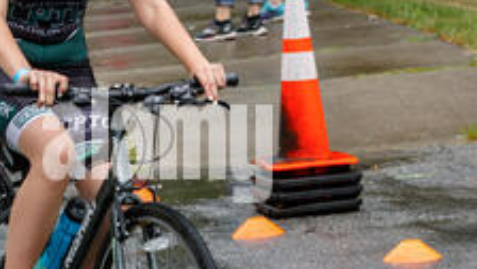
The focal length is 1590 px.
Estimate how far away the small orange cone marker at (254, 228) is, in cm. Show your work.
Edges: (232, 237), (284, 230)
Real size across the view ≈ 24.7 cm
Size in pixels = √((284 - 232)² + (237 - 230)²) = 52 px
Depth = focal length · real size / size in pixels = 1590 · 24.7 / 52 = 755.2 cm
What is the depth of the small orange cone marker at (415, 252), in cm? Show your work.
Edges: (385, 256), (440, 256)
Real size across the view ≈ 24.0 cm
Size in pixels = 440 - 385 = 55 px
Depth = focal length · real size / size in pixels = 1590 · 24.0 / 55 = 693.8 cm
